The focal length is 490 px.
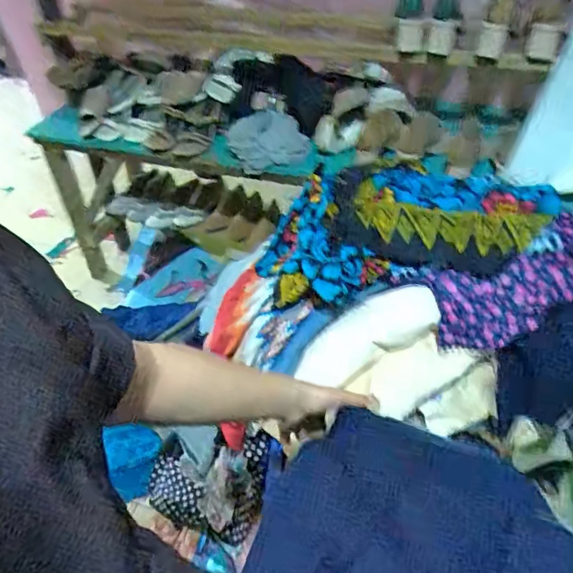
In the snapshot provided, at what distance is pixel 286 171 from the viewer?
3.895 feet

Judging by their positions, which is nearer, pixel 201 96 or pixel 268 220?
pixel 201 96

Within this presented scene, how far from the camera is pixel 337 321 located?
0.765m

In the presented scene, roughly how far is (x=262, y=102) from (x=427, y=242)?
71.1 cm

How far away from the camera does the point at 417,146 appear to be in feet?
3.978

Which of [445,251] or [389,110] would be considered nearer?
[445,251]

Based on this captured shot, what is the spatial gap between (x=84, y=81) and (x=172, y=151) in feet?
1.049

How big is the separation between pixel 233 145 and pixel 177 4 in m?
0.449

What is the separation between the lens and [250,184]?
1.581 meters

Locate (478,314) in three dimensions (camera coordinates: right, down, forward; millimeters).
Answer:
(288, 42, 737)

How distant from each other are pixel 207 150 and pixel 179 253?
71.5 cm

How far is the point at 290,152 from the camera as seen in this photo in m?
1.186

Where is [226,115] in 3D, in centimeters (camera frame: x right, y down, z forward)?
(-15.3, -43.5, 126.0)

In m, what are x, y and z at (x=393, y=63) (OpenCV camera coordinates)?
(0.236, -0.494, 1.092)

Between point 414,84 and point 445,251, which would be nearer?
point 445,251

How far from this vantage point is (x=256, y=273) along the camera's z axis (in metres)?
0.926

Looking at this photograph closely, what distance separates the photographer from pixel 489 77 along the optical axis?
1081mm

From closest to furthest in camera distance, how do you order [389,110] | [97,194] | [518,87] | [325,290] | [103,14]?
[325,290]
[518,87]
[389,110]
[103,14]
[97,194]

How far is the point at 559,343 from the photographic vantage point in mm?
732

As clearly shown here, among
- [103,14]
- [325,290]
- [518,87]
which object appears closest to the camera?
[325,290]

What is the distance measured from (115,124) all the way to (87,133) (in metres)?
0.100

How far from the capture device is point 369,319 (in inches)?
29.70

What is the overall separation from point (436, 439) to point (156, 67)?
44.88 inches
